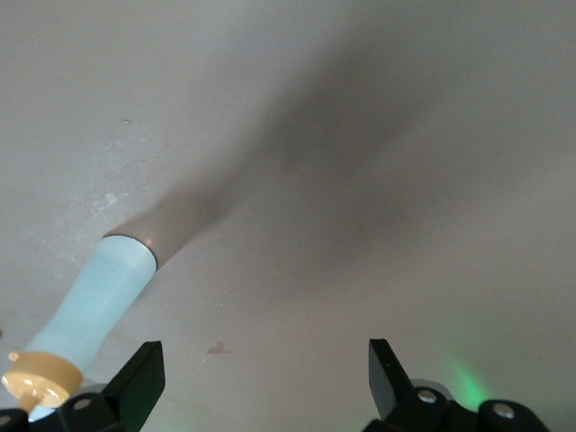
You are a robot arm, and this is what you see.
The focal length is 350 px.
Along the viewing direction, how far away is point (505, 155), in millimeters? 285 mm.
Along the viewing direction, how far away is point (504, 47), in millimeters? 239 mm.
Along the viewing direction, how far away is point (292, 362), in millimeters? 504 mm.
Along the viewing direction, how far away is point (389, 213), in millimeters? 331 mm.
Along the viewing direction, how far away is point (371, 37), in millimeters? 243 mm.
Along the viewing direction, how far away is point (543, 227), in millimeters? 323 mm.
